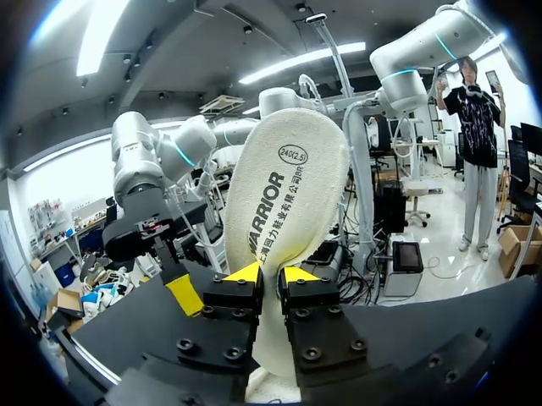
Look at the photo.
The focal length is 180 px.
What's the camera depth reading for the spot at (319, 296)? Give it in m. 0.07m, roughly.
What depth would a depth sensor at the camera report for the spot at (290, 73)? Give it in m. It's roughly 3.87m from the lens.
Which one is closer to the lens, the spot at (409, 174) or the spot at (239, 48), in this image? The spot at (239, 48) is nearer the lens.
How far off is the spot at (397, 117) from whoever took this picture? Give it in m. I'd estimate 0.61m.
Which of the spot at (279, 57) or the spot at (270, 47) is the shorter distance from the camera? That would be the spot at (270, 47).
